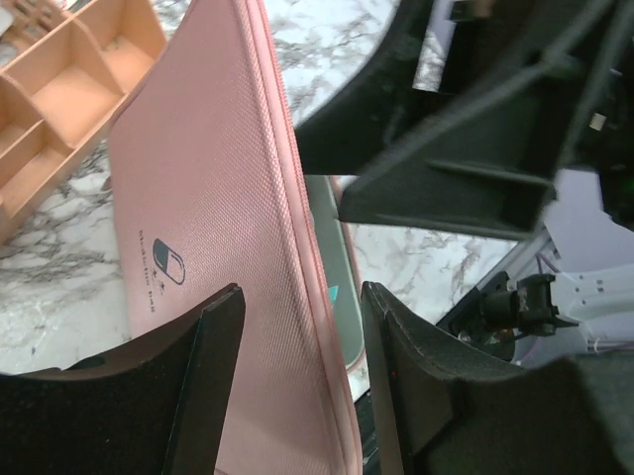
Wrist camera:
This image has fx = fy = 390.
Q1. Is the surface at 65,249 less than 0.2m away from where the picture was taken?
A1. no

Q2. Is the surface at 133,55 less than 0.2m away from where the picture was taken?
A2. no

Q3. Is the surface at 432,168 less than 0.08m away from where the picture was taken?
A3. no

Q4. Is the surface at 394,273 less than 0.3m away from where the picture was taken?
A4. no

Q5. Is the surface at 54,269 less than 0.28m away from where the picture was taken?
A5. no

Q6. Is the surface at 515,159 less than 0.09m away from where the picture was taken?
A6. no

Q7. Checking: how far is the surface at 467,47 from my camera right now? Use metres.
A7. roughly 0.181m

